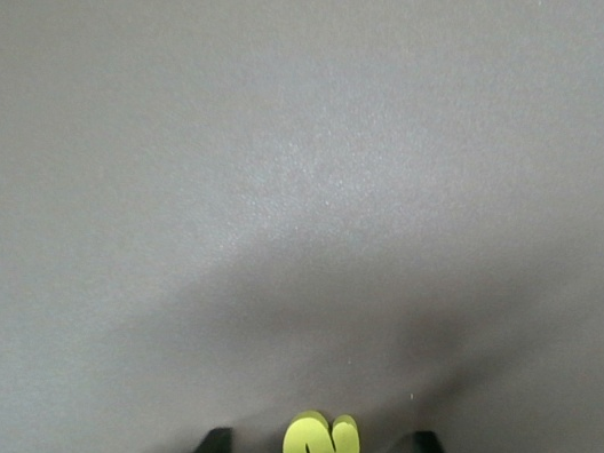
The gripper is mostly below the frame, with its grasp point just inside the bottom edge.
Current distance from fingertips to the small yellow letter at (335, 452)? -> The fingertips are 20 mm from the small yellow letter at (335, 452).
